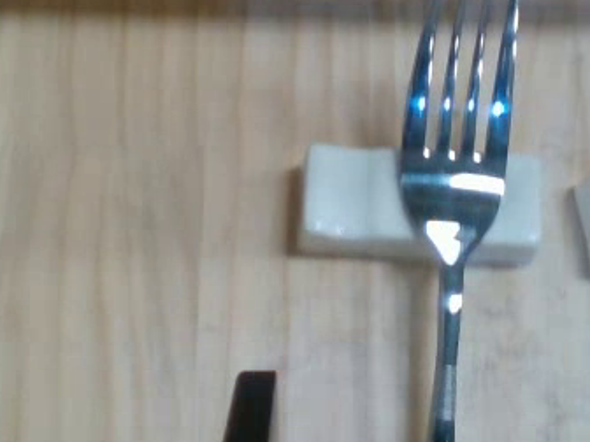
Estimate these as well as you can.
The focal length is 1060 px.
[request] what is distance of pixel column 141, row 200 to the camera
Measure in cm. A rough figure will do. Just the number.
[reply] 35
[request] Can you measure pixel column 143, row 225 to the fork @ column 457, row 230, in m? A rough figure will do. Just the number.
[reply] 0.10
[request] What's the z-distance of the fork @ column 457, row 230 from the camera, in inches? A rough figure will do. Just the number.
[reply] 13
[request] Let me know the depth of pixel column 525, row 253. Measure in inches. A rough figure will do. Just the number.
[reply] 13
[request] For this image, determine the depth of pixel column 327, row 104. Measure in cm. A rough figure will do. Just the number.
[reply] 36
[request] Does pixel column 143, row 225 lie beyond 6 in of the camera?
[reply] yes
